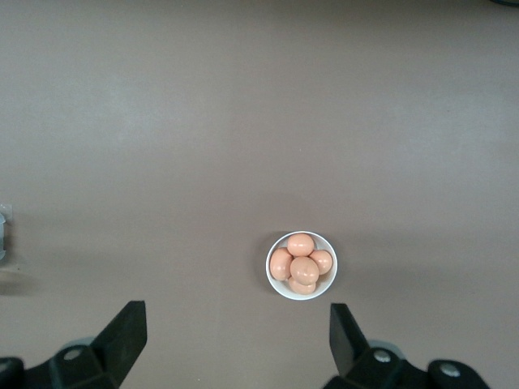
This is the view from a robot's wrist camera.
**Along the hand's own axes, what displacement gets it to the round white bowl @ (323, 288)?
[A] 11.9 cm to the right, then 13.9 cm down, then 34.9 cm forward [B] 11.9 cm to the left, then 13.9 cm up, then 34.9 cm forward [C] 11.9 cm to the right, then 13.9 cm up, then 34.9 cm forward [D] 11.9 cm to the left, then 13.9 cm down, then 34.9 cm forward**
A

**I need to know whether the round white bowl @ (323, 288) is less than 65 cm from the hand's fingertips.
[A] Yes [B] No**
A

